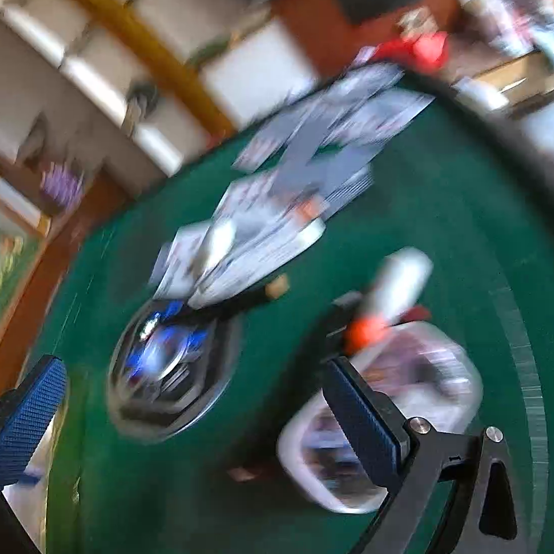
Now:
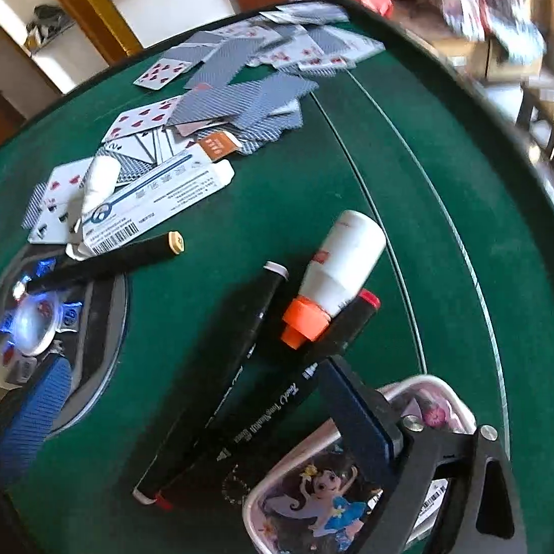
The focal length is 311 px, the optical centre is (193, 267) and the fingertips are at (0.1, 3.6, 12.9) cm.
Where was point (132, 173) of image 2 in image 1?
[244, 235]
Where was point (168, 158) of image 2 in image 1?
[273, 221]
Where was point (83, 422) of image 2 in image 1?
[199, 423]
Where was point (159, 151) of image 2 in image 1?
[265, 215]
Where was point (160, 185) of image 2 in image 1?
[268, 243]
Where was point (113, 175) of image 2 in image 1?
[230, 237]
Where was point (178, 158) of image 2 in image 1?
[280, 221]
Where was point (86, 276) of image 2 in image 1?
[210, 316]
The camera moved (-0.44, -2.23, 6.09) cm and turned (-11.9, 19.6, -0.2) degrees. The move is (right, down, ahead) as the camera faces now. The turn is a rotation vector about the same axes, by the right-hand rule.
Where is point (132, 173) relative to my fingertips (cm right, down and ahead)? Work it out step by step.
Same point in image 1: (244, 235)
Lens distortion: small
Corrected for the turn = (244, 235) rotated by (11.9, -19.6, 0.2) degrees = (136, 166)
Disparity in y = 166 - 173 = -7 px, too small to triangulate
Depth by eye ≈ 26.1 cm
Right of the camera ≈ -5.4 cm
Down from the camera ≈ -8.3 cm
Offset = (right, down, depth) - fingertips = (-5.4, -8.3, 26.1) - (0.1, 3.6, 12.9) = (-5.5, -11.9, 13.2) cm
Between the fingers? no
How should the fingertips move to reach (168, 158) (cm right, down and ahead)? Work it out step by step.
Same point in image 1: (273, 221)
Lens distortion: small
Corrected for the turn = (273, 221) rotated by (11.9, -19.6, 0.2) degrees = (166, 154)
Disparity in y = 154 - 158 = -4 px, too small to triangulate
Depth by eye ≈ 23.0 cm
Right of the camera ≈ -1.9 cm
Down from the camera ≈ -8.5 cm
Offset = (right, down, depth) - fingertips = (-1.9, -8.5, 23.0) - (0.1, 3.6, 12.9) = (-2.0, -12.1, 10.1) cm
Between the fingers? no
